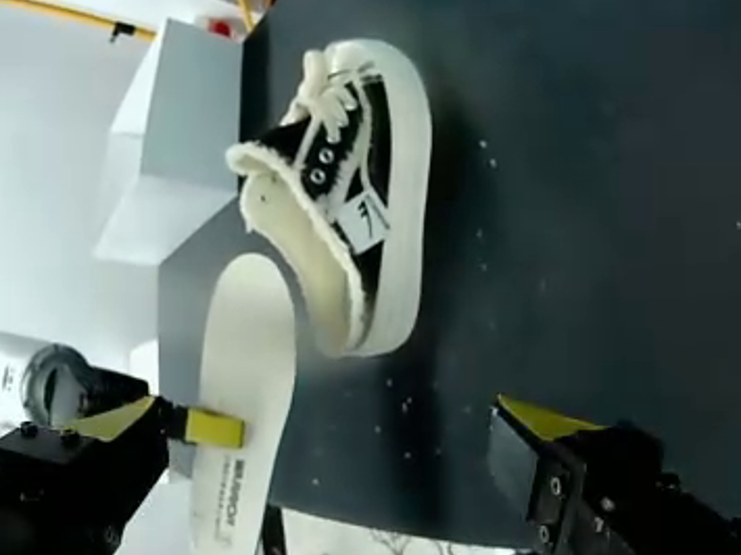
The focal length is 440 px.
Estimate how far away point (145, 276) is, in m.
1.647
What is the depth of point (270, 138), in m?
0.294
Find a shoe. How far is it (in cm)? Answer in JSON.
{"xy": [335, 176], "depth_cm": 28.8}
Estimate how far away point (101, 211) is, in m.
0.831
